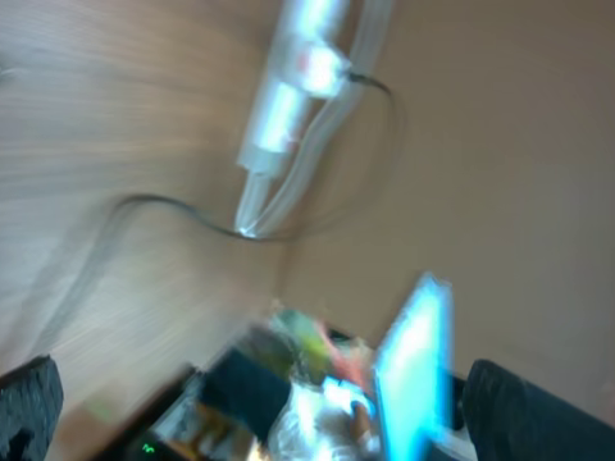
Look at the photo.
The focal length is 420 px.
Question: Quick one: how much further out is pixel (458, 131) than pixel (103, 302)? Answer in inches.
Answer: 17.8

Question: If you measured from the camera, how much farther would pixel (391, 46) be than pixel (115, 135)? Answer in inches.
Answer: 20.4

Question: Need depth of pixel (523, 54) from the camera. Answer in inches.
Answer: 28.0

